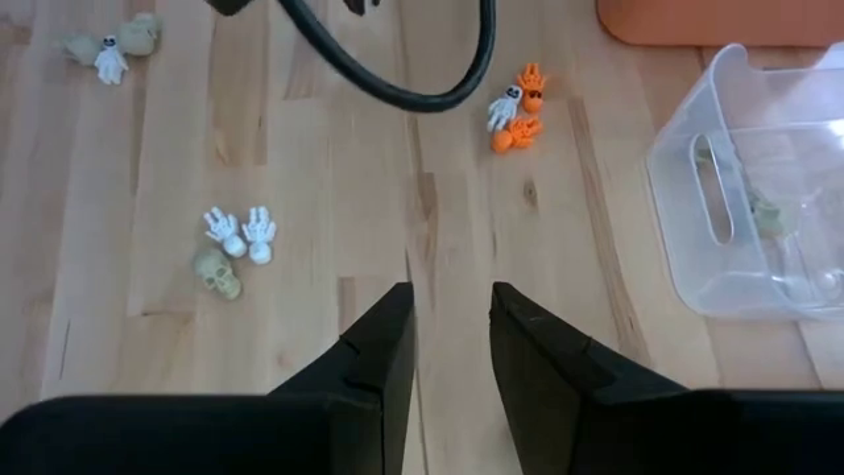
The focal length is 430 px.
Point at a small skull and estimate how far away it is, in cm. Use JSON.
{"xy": [212, 265], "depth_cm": 25.2}
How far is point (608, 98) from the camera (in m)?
0.30
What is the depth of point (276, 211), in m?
0.28
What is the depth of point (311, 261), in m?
0.27
